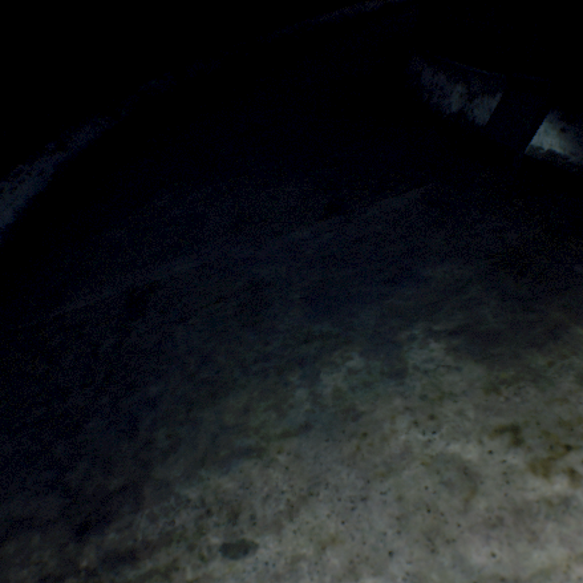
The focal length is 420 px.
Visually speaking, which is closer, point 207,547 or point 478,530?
point 478,530

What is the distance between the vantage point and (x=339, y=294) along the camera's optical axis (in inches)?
33.7

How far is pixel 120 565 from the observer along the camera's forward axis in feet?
1.81

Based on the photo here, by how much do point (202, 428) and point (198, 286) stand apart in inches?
15.5

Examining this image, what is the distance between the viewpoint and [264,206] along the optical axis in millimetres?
1239

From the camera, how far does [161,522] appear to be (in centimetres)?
58

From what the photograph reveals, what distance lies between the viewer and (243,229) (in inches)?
45.7

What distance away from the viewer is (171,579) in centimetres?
52

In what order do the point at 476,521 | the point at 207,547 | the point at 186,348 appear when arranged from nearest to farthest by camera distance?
the point at 476,521, the point at 207,547, the point at 186,348

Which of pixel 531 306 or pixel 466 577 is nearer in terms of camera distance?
pixel 466 577

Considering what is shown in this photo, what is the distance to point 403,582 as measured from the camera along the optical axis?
1.53 ft

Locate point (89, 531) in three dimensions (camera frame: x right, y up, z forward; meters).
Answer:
(-0.27, -0.32, 0.59)

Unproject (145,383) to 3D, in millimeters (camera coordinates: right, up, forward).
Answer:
(-266, -166, 787)

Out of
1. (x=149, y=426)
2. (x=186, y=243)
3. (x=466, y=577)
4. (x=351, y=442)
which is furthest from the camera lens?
(x=186, y=243)

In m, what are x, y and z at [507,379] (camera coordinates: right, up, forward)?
(0.32, -0.13, 0.62)

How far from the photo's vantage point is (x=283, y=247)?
3.41ft

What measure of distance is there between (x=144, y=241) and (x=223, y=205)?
26 centimetres

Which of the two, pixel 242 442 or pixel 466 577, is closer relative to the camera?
pixel 466 577

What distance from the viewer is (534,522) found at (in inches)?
18.8

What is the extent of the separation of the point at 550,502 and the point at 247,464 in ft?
1.24

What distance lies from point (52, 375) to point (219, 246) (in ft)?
1.57

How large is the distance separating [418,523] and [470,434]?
5.4 inches

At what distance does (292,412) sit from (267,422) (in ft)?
0.14
